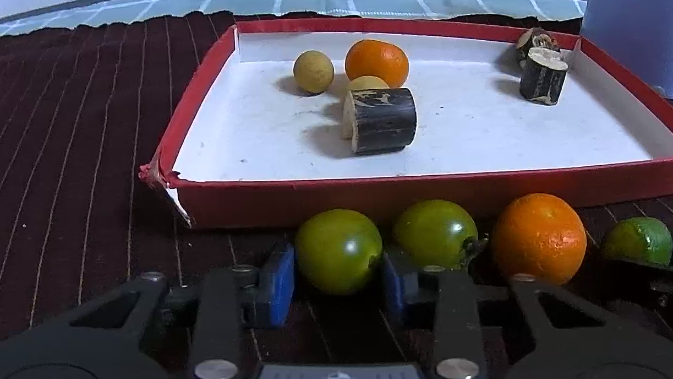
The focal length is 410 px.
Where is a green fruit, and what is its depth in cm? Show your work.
Pixel: (337, 244)
Opposite edges: (316, 287), (356, 211)
Size in pixels = sqrt((356 - 316)^2 + (287 - 211)^2) = 86 px
True size: about 3.1 cm
Depth = focal length * true size / size in pixels = 410 * 3.1 / 86 = 14.8 cm
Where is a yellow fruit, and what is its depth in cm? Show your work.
Pixel: (312, 70)
Opposite edges: (313, 50), (313, 93)
Size in pixels = 93 - 50 = 43 px
True size: about 2.9 cm
Depth = focal length * true size / size in pixels = 410 * 2.9 / 43 = 27.7 cm
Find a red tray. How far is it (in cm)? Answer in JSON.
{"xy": [248, 150], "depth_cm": 22.9}
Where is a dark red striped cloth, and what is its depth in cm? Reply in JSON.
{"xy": [28, 212], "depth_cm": 18.3}
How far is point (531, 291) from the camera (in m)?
0.085
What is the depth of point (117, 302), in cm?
8.0
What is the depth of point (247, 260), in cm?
17.1
